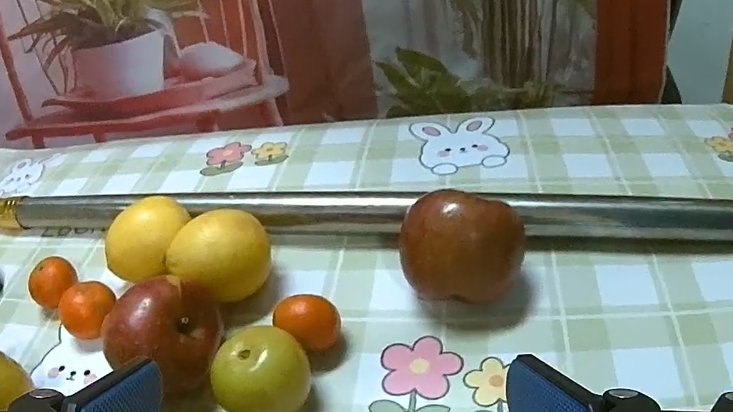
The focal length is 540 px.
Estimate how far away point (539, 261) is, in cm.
30.0
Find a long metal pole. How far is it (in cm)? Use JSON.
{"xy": [644, 214], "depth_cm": 28.2}
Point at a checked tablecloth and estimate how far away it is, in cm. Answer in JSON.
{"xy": [644, 322], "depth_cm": 25.2}
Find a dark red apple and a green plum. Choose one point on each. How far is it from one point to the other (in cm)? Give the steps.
Dark red apple: at (462, 247), depth ≈ 25.5 cm
Green plum: at (259, 375), depth ≈ 23.1 cm
Gap in the image plane ≈ 11.1 cm
Depth gap = 25.5 - 23.1 = 2.4 cm
Distance = sqrt(gap in the image plane^2 + depth gap^2) = sqrt(11.1^2 + 2.4^2) = 11.4 cm
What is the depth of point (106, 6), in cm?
60.2
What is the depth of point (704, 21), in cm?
74.2
